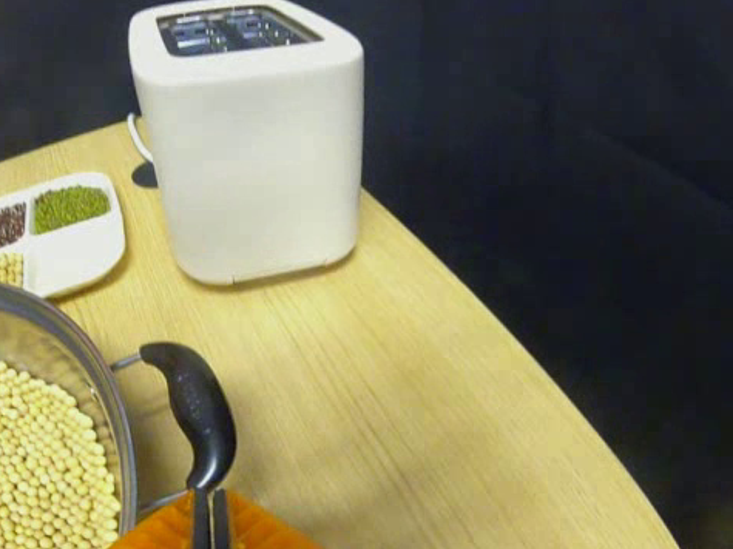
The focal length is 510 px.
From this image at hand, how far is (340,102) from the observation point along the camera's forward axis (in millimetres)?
224

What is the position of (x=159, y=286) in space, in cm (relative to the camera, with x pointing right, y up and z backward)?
(-12.6, -0.8, -28.3)

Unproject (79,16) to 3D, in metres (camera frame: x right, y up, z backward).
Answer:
(-0.293, 0.342, -0.416)

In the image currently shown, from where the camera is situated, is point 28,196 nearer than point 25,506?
No

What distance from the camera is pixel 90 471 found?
17.6 cm

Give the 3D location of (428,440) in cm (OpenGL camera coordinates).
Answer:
(3.3, -8.6, -22.1)

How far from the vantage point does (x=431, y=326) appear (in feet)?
0.904

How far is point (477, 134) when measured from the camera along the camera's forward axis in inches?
25.01

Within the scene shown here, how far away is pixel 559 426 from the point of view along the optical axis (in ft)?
0.757

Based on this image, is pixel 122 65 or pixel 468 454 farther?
pixel 122 65

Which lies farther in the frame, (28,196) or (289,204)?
(28,196)

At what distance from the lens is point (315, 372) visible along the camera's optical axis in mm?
245

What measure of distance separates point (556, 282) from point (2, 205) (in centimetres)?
63.9

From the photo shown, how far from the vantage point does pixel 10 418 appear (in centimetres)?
19.1

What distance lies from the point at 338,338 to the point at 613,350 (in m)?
0.487

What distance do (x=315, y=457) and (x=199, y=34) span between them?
26.3cm

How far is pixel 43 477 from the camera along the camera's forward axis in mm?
171

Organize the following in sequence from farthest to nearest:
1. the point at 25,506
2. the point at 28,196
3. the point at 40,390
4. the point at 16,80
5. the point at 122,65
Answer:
the point at 122,65
the point at 16,80
the point at 28,196
the point at 40,390
the point at 25,506

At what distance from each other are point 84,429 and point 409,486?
0.154 meters

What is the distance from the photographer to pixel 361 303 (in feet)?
0.934

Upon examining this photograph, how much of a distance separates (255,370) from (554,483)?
0.166 m

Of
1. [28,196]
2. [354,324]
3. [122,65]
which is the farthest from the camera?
[122,65]

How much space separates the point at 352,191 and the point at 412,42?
19.66 inches
